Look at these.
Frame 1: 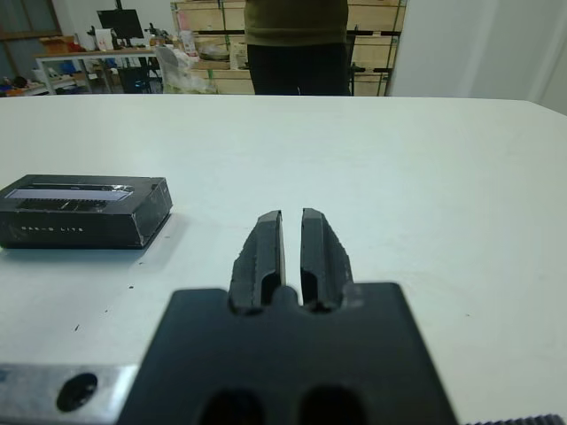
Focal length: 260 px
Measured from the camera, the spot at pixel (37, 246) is 17.9cm away.
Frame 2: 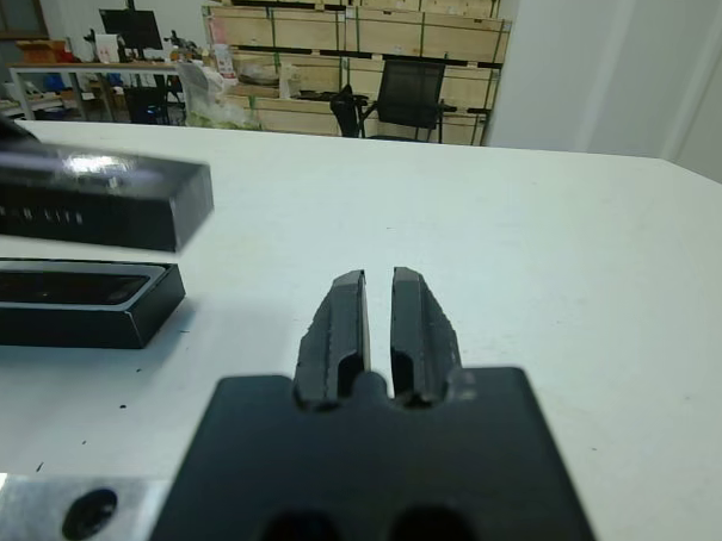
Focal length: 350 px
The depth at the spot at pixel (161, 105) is 350.2cm.
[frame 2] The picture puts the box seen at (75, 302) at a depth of 16.8cm.
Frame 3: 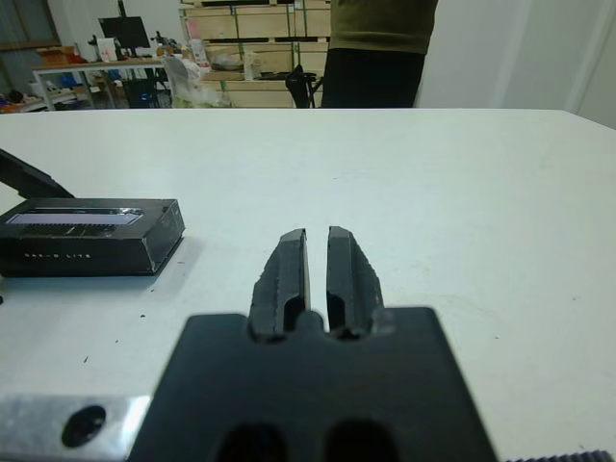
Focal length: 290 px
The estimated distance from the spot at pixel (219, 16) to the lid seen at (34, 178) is 302.3cm.
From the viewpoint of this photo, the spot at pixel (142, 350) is 13.9cm away.
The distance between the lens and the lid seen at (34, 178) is 22.1cm.
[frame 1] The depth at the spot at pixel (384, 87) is 243.9cm.
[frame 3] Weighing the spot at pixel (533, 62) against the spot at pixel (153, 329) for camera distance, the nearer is the spot at pixel (153, 329).
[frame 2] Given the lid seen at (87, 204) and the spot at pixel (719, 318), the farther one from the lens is the spot at pixel (719, 318).
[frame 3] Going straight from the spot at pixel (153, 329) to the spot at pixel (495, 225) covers 25.2cm.
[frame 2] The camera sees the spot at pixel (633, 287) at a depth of 23.5cm.
